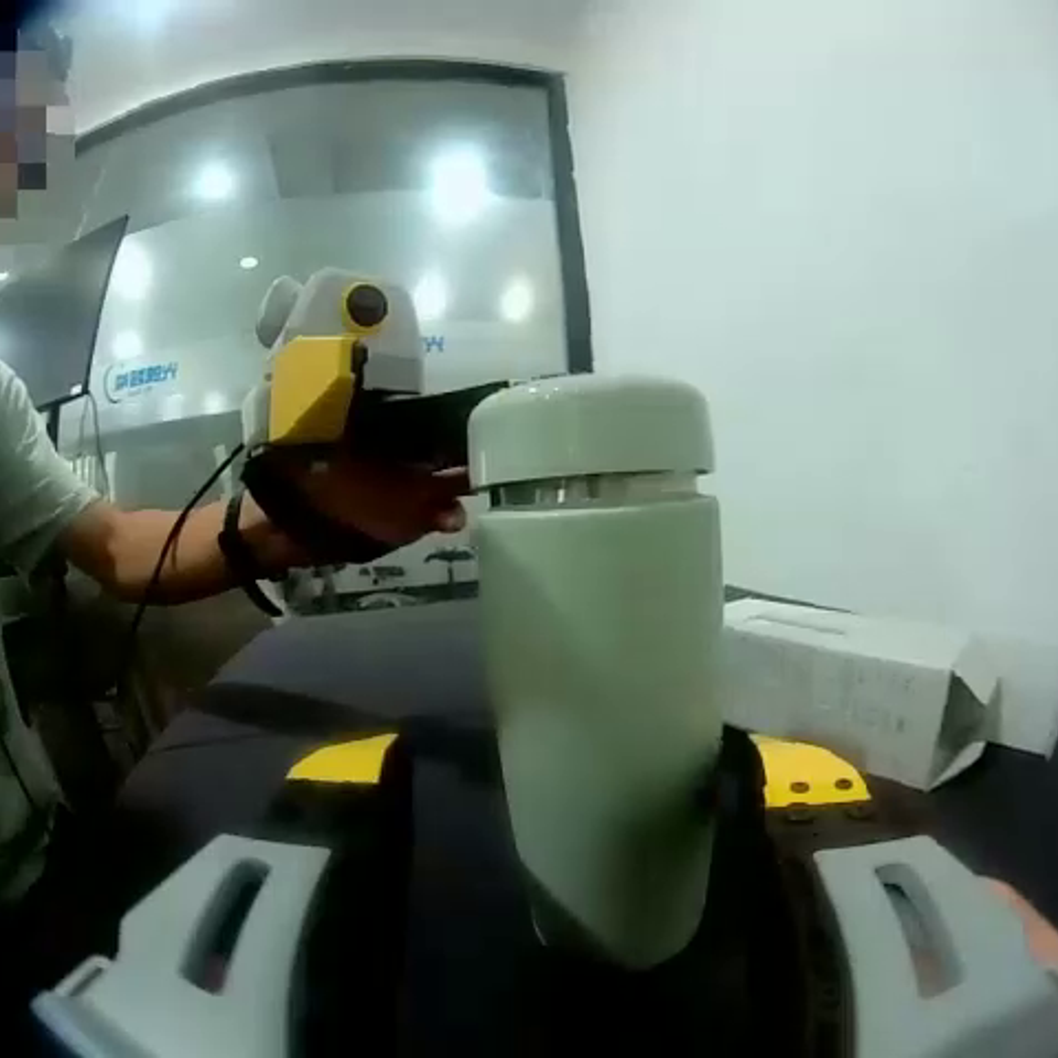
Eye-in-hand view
Compute the real length of the lid.
5.4 cm

